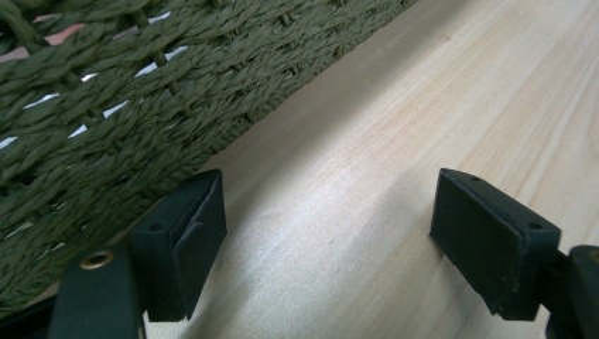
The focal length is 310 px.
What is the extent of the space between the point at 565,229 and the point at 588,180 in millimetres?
27

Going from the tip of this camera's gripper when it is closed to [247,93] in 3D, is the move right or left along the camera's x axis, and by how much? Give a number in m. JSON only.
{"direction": "left", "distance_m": 0.028}

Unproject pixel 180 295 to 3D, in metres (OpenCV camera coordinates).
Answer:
(-0.025, 0.026, 0.064)

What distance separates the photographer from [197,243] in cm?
7.2

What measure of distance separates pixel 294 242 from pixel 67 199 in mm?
66

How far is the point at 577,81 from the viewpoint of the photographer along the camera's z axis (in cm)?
14.2

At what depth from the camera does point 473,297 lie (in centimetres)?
9.5

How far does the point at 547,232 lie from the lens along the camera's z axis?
0.060 m

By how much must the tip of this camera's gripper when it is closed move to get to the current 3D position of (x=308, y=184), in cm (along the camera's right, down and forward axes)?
(-0.6, -0.2, 0.0)

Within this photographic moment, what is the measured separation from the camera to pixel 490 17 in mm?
165

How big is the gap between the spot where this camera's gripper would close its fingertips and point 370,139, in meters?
0.030

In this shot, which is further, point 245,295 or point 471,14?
point 471,14

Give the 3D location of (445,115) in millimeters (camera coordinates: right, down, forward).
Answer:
(63, -23, 131)

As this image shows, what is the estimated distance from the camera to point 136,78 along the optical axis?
0.076 metres

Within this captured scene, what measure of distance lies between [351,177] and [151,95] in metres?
0.072

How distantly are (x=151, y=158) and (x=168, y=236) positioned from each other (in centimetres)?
4.1

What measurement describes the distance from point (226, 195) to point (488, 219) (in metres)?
0.081

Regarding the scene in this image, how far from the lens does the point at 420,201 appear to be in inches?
4.37

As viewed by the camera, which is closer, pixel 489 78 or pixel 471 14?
pixel 489 78

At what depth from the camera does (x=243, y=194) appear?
11.2cm

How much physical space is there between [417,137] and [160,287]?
0.105 metres

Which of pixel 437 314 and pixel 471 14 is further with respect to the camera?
pixel 471 14

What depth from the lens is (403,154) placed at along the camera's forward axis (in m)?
0.121

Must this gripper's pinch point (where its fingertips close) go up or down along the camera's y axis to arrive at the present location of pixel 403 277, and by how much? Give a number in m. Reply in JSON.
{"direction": "down", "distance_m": 0.027}

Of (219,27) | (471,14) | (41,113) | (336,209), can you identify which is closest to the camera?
(41,113)

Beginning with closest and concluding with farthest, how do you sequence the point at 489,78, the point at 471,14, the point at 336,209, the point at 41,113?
the point at 41,113 → the point at 336,209 → the point at 489,78 → the point at 471,14

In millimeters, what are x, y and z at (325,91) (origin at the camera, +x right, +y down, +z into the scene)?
(12, -35, 137)
